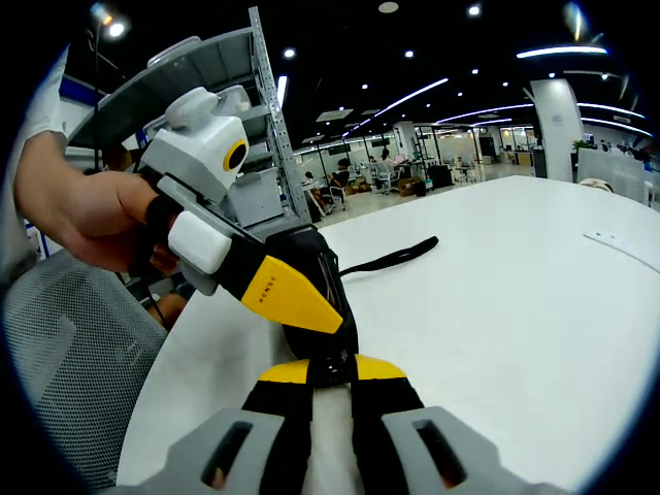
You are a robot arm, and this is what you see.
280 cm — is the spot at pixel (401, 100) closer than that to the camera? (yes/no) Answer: no
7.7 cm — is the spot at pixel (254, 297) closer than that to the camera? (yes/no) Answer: no
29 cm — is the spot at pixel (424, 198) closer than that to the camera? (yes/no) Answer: no
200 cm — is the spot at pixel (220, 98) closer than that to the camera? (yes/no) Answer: yes
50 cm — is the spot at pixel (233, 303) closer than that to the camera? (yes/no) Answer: yes
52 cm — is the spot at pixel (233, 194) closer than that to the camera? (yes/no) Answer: no
